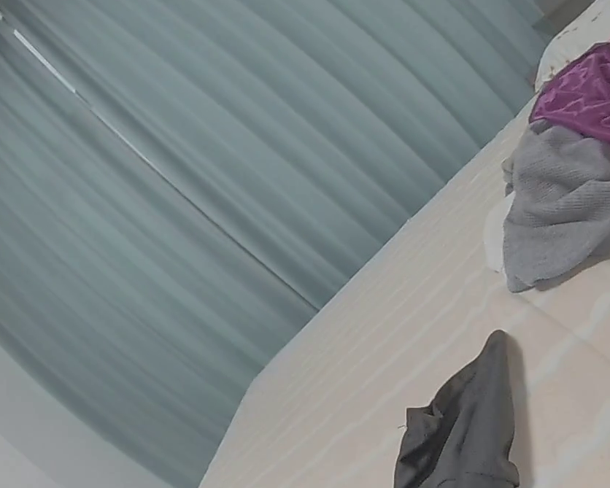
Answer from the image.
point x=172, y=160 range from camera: 1.692 metres
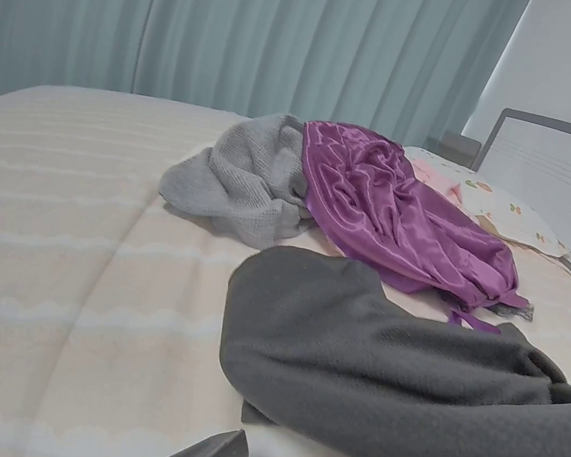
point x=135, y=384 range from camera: 0.132 metres
